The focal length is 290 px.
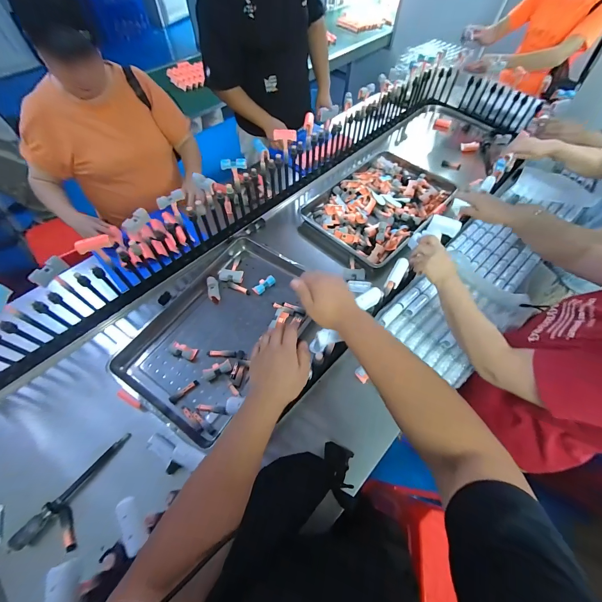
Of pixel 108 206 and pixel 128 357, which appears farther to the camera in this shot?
pixel 108 206

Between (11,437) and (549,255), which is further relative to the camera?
(11,437)

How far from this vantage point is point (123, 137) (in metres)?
1.01

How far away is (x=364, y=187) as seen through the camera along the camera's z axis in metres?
1.17

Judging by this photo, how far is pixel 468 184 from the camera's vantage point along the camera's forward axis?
1.27 metres

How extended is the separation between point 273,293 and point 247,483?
62.1 cm

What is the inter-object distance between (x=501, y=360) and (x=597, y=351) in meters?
0.15

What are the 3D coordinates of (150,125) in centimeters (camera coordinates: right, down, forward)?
(-54.4, -63.5, 104.0)

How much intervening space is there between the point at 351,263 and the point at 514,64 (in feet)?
5.05

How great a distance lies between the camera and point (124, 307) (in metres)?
0.92

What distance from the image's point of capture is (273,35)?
1130mm

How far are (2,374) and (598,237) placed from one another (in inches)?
71.88

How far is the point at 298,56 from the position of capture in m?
1.25

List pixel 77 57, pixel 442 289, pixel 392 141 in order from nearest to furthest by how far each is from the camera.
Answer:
1. pixel 442 289
2. pixel 77 57
3. pixel 392 141

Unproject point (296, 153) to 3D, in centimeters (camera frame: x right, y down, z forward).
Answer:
(-1.9, -57.5, 111.9)

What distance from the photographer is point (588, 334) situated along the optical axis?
0.54 metres

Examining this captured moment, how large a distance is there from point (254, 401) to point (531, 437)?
66.1cm

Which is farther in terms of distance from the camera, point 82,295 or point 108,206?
point 108,206

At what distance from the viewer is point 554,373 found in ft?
1.76

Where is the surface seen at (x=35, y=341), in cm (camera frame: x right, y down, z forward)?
(-72.1, 11.1, 78.0)

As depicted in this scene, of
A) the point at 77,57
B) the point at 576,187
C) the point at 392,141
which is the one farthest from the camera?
the point at 392,141

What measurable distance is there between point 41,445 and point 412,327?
1.14 m

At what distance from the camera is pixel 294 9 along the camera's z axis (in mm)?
1121
